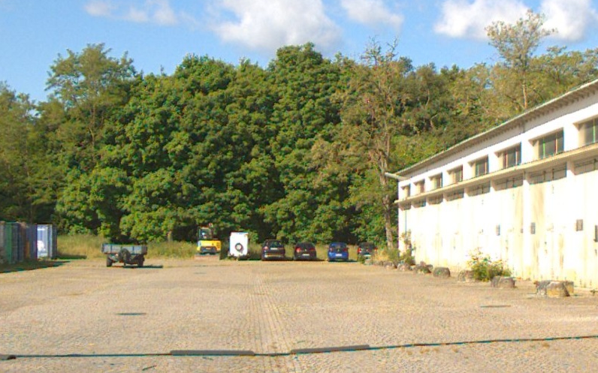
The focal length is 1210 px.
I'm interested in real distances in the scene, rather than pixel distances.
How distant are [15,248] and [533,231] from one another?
41122mm

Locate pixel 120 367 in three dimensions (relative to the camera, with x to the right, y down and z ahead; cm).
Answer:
(-223, 215, 1512)

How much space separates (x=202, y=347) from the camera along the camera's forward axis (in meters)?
18.0

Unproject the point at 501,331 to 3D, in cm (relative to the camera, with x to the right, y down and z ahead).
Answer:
(327, 222, 1941)

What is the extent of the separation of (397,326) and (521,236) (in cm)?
2420

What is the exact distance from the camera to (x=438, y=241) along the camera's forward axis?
64.5 meters

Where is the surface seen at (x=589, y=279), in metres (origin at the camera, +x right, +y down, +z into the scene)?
(8.65, 2.65, 35.89)

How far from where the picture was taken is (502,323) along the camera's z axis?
830 inches

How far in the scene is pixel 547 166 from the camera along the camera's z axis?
41.1 metres

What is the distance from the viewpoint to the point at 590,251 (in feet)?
117

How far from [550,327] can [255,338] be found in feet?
15.9

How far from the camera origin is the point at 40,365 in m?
15.4

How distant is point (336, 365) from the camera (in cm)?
1563

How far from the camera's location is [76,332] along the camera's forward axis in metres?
20.6

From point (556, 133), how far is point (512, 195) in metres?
6.82

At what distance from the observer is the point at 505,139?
47080 millimetres
